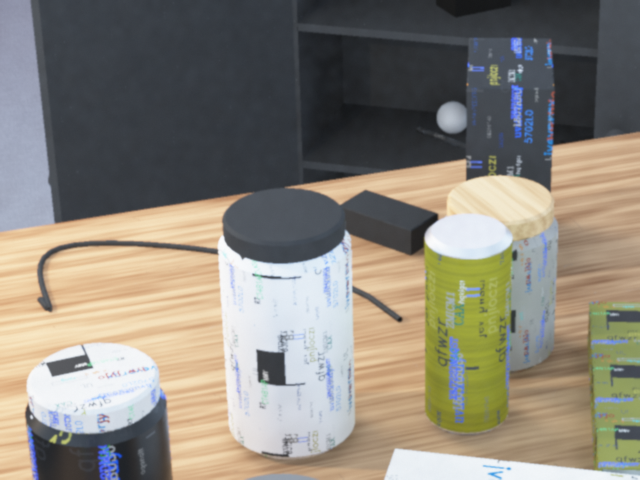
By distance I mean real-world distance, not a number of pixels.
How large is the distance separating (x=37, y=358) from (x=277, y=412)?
8.55 inches

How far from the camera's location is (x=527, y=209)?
1183 mm

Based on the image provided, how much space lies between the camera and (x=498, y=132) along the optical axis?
128.7cm

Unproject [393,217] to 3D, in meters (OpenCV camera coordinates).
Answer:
(0.055, -0.017, 1.381)

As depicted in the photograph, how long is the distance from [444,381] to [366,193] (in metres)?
0.302

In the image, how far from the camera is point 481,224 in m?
1.127

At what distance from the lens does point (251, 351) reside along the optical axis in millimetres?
1109

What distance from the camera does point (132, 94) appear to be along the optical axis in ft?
6.598

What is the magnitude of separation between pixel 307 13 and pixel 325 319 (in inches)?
44.47

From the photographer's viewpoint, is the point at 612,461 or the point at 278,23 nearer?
the point at 612,461

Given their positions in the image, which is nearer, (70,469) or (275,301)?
(70,469)

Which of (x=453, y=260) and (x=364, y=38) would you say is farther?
(x=364, y=38)

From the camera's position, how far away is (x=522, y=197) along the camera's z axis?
119.8 centimetres

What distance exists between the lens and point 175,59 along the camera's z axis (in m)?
2.041

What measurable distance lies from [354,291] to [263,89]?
866mm

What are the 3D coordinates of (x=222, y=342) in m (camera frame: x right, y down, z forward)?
(-0.067, 0.071, 1.272)

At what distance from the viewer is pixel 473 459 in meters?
1.088

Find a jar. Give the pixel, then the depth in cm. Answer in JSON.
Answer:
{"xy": [98, 416], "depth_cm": 95.3}
